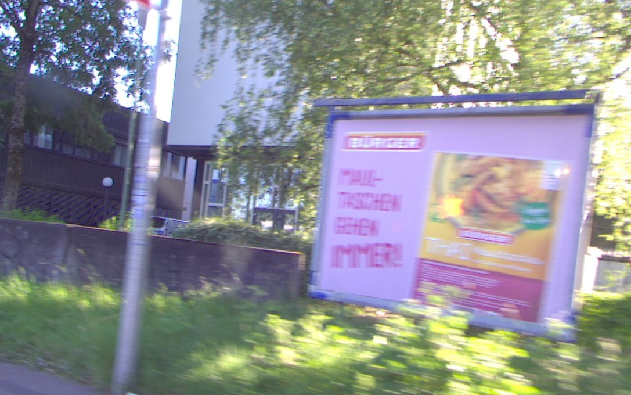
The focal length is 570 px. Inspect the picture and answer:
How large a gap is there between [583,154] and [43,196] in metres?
27.9

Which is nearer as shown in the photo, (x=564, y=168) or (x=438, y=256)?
(x=564, y=168)

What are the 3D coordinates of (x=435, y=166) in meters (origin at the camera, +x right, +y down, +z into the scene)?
(1.68, -0.41, 8.16)

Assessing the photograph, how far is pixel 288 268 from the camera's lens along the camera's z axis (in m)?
9.36

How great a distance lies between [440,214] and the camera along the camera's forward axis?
8043mm

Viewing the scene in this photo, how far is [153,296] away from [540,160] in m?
5.89

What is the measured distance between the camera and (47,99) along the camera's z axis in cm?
2448

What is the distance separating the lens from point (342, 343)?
5.16 m

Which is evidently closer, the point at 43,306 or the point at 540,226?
the point at 43,306

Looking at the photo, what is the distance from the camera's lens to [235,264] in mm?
9120

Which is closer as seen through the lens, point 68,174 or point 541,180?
point 541,180

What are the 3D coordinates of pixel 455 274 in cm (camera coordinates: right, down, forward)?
(192, 102, 785)

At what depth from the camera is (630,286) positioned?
61.6 ft

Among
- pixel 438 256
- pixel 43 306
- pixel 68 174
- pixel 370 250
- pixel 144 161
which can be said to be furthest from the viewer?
pixel 68 174

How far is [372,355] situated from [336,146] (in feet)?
15.4

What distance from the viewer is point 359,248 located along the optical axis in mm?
8611

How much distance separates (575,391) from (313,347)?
2427 mm

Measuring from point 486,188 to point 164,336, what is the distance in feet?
14.9

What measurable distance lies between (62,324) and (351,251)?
4.20 m

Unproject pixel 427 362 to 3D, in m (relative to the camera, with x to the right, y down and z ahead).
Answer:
(0.87, 1.23, 4.36)

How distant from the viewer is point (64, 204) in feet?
99.0

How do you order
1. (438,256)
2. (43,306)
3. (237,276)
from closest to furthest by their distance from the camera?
(43,306), (438,256), (237,276)

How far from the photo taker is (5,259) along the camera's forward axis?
9.25 m
